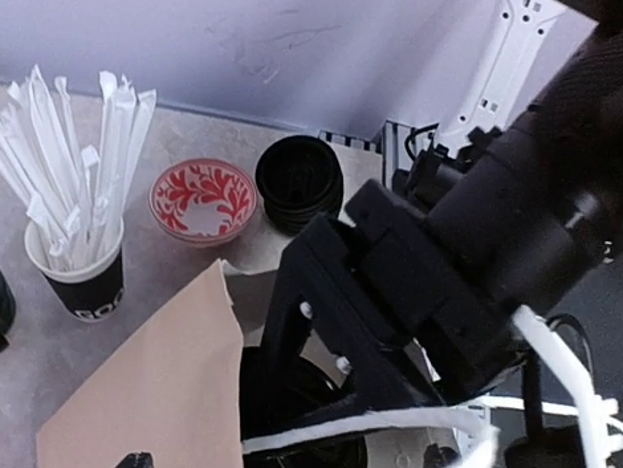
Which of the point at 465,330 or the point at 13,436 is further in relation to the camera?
the point at 13,436

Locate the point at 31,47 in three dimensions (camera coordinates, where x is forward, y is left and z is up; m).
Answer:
(0.659, 0.475, 0.325)

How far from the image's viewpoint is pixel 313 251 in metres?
0.14

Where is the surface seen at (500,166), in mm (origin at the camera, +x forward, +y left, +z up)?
(140, -60, 21)

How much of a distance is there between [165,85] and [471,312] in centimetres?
71.2

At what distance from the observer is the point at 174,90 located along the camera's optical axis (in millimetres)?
724

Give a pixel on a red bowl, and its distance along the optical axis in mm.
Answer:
[204, 196], 531 mm

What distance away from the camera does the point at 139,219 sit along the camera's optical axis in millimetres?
518

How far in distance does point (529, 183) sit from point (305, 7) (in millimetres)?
557

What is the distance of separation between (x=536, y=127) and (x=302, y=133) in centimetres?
63.1

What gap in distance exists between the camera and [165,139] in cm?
60.9

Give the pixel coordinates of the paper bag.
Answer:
[151, 416]

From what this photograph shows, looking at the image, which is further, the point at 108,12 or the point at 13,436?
the point at 108,12

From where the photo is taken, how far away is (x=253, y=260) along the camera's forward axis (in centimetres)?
51.4

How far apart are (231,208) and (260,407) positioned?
38.5cm

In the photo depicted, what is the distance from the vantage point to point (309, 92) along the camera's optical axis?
706 millimetres

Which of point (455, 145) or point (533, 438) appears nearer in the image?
point (533, 438)

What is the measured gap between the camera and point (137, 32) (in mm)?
641

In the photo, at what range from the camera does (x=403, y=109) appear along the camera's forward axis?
712 millimetres
